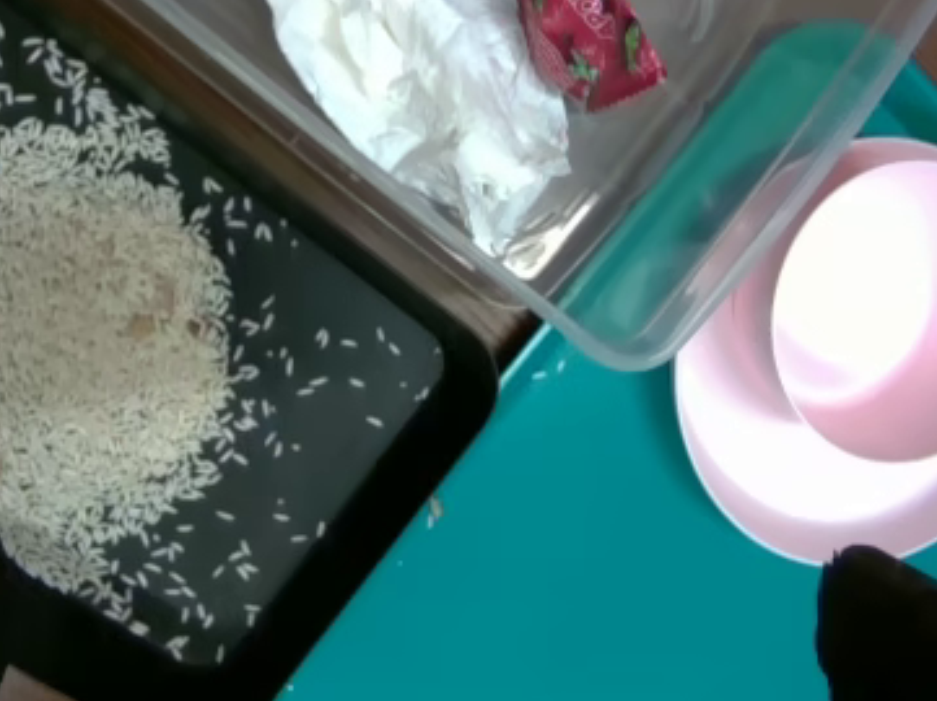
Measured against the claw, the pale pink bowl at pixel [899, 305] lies right.
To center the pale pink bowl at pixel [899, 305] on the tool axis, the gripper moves 215 mm right and 103 mm down.
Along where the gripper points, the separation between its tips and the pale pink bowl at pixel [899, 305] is 263 mm.
